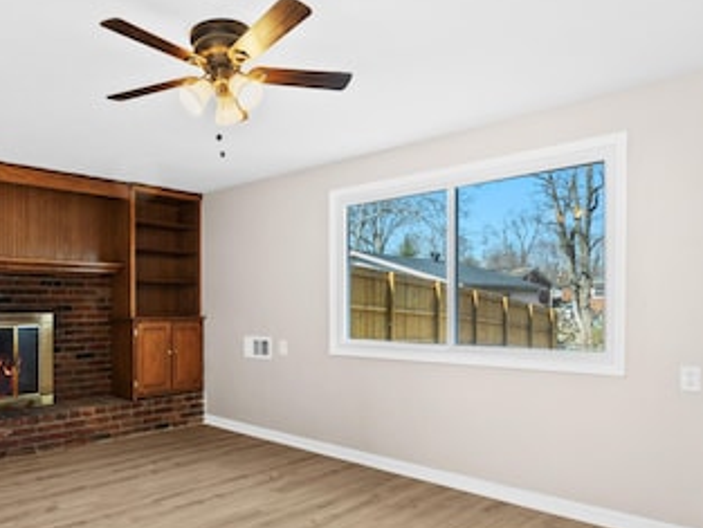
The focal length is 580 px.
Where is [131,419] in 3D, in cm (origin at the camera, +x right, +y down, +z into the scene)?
(-204, 143, 494)

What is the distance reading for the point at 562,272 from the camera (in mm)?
3781

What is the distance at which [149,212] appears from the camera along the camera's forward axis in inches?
223

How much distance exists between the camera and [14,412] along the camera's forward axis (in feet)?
14.0

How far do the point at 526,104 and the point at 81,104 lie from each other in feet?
8.33

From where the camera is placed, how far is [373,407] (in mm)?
4394

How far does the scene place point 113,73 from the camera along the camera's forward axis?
2.81m

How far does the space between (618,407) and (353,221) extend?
2.25 m

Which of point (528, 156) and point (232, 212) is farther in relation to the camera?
point (232, 212)

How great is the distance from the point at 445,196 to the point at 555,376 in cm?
140

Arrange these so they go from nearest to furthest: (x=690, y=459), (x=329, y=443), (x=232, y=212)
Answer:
1. (x=690, y=459)
2. (x=329, y=443)
3. (x=232, y=212)

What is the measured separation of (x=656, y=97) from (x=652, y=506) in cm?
211

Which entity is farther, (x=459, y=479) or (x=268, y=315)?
(x=268, y=315)

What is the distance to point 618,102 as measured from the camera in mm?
3575

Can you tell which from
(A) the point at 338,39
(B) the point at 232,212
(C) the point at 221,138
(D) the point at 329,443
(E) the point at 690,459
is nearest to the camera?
(A) the point at 338,39

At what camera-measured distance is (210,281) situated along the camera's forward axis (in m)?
5.69

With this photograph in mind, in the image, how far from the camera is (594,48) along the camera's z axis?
298cm

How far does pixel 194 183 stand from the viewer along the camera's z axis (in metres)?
5.35

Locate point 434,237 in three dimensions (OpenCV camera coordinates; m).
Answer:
(0.53, -0.17, 4.36)

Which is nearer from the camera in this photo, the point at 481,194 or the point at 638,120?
the point at 638,120

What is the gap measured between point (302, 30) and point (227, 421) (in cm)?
394

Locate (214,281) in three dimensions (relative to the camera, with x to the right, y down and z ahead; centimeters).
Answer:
(-140, 19, 564)

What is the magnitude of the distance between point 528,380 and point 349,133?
6.32ft
